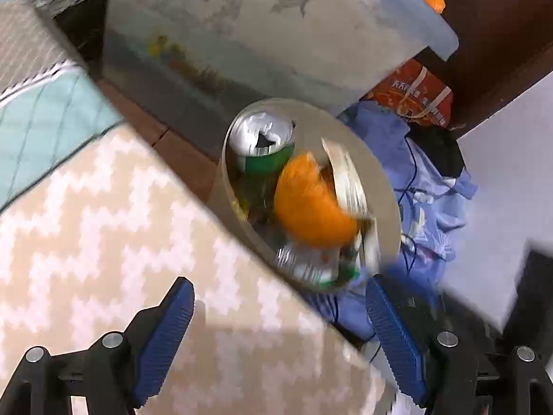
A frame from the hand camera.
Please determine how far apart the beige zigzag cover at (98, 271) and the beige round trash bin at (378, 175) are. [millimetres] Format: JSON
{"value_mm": 306}
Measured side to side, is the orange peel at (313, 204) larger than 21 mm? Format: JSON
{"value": true}
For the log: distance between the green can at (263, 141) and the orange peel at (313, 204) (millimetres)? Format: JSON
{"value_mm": 70}
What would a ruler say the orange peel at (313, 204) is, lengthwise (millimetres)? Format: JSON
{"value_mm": 78}
